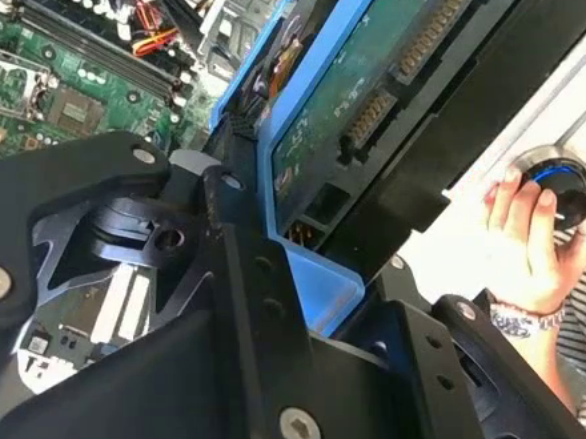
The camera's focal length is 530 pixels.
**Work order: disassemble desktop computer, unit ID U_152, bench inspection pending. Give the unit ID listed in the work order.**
The unit ID is U_152.

**How far from the camera would you say pixel (410, 29) is?**
9.7 cm

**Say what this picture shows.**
A black mechanical gripper is held over opened computer hardware with green circuit boards and blue plastic parts, while a person's hand rests on the right.

**In this picture, how far from the camera is pixel (200, 270)?**
9.9 cm

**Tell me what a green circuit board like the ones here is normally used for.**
Connecting electronic components

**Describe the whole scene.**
A black gripper with visible screws fills the lower part of the view, in front of a bright blue frame and green circuit boards. Some colored wires can be seen near the top. On the right, a person wearing a bracelet has a hand on a round black object over a white surface.

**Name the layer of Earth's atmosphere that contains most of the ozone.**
The stratosphere

